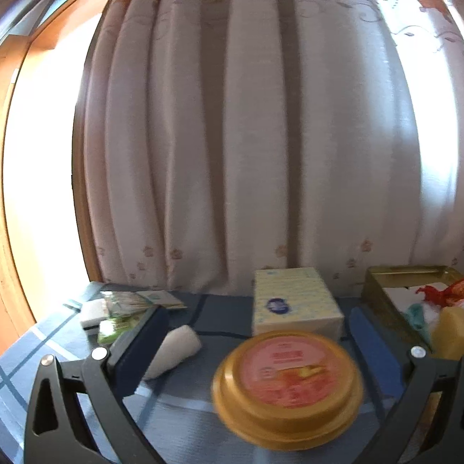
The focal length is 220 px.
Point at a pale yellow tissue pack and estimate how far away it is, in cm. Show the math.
Position in the image: (292, 298)
Edges: (254, 300), (337, 305)
Size in the image = sqrt((337 - 254)^2 + (305 - 300)^2) = 83 px
True size: about 9.4 cm
Depth = focal length * true size / size in the image = 220 * 9.4 / 83 = 24.9 cm
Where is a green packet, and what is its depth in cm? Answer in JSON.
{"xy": [113, 327], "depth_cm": 20.9}
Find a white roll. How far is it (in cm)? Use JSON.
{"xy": [180, 343], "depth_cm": 19.9}
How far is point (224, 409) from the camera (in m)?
0.121
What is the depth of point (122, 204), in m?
0.292
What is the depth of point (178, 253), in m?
0.320
